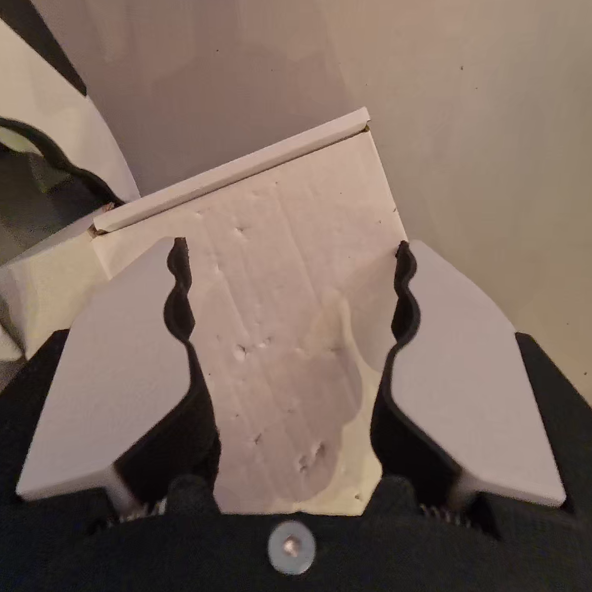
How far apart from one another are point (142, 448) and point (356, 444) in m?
0.104

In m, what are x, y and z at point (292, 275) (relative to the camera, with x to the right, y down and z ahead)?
(-0.002, -0.008, 0.143)

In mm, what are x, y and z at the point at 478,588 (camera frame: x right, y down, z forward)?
(21, 34, 48)

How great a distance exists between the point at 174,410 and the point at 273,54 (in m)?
0.172

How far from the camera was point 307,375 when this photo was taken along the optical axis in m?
0.148

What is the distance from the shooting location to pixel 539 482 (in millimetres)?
63

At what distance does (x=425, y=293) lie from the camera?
0.101 meters

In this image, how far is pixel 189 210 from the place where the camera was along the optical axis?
0.456 feet

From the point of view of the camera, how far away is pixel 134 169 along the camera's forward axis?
18.5cm

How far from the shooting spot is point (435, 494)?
6.9cm

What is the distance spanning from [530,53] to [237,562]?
9.06 inches

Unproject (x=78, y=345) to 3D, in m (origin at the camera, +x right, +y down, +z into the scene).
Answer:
(-0.046, 0.010, 0.083)

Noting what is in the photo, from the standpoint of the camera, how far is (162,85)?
7.07 inches

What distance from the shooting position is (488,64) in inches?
7.20

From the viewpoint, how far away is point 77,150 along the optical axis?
0.476 feet
